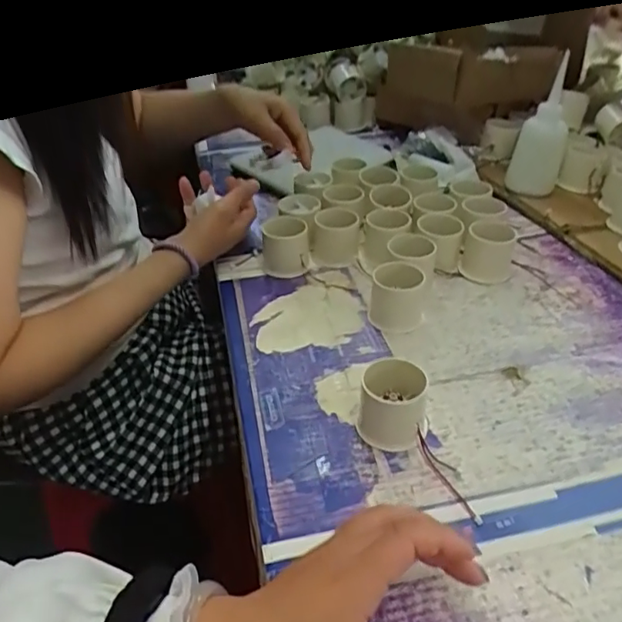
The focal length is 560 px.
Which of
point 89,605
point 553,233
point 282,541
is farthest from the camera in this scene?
point 553,233

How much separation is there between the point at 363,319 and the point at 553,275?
0.229 m

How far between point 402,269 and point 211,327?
11.54 inches

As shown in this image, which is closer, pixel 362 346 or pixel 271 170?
pixel 362 346

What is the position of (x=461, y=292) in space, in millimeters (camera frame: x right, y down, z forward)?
(162, -20, 608)

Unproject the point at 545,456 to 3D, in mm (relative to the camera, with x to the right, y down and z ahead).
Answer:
(178, 110, 427)

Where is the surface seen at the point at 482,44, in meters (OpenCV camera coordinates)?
(0.290, -0.452, 0.955)

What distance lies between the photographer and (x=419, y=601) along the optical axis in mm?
343

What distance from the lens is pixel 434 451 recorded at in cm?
43.7

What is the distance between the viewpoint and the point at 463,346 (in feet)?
1.739

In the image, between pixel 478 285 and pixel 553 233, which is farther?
pixel 553 233

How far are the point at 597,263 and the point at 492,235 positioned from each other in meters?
0.132

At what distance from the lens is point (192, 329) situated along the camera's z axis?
71.2 centimetres

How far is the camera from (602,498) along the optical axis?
0.395 metres

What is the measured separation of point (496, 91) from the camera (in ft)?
2.743

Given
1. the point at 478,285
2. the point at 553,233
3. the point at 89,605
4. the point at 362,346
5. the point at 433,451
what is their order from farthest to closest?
the point at 553,233, the point at 478,285, the point at 362,346, the point at 433,451, the point at 89,605

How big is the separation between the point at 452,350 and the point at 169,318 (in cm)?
36.4

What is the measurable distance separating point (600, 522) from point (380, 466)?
5.96 inches

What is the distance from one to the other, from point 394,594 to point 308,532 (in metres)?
0.069

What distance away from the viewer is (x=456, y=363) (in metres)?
0.508

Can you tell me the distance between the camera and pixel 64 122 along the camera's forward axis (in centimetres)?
53.2

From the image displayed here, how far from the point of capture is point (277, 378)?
0.504 meters
